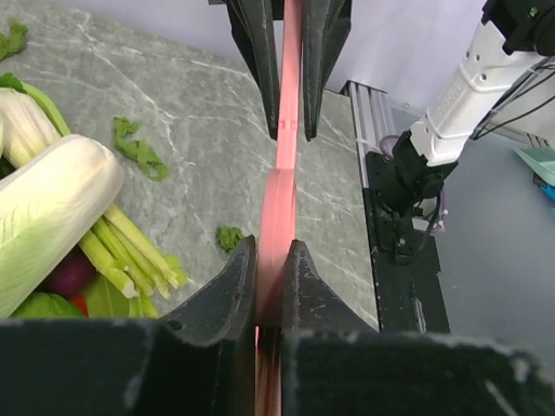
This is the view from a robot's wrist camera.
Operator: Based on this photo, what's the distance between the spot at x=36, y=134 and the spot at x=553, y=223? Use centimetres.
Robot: 92.3
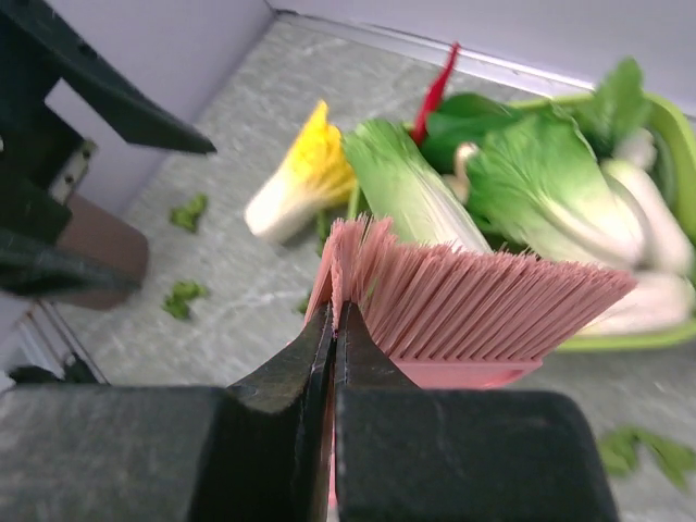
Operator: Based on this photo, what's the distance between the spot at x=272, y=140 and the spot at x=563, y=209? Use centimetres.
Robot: 51.9
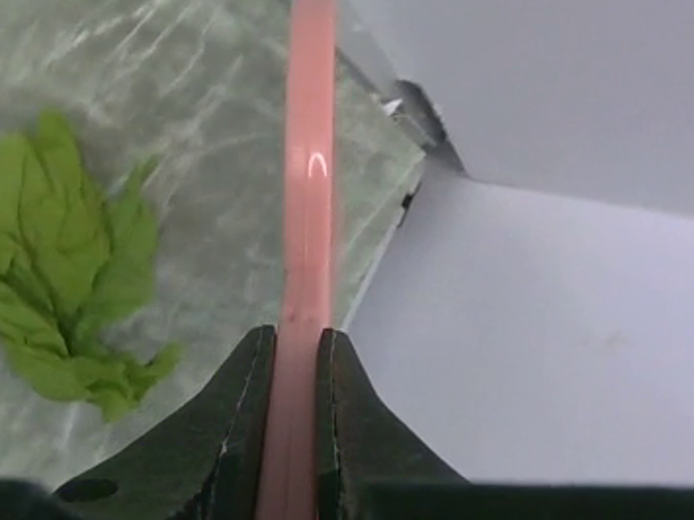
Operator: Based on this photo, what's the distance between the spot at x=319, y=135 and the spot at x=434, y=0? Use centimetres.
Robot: 16.6
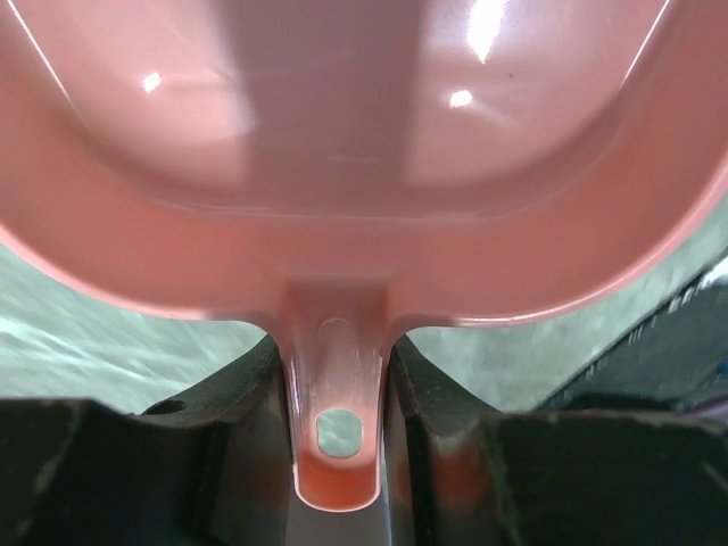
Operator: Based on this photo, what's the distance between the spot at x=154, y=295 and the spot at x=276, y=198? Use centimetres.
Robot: 4.1
